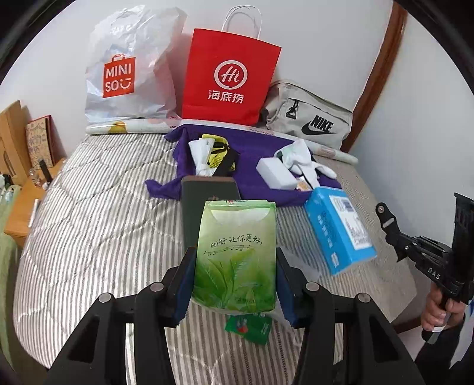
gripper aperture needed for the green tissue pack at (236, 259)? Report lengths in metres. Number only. 0.048
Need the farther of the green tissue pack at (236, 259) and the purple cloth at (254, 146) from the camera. purple cloth
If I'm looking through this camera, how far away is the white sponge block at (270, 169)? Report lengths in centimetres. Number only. 34.5
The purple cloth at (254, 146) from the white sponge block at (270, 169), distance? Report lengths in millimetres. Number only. 123
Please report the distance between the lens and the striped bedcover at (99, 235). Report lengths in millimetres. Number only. 210
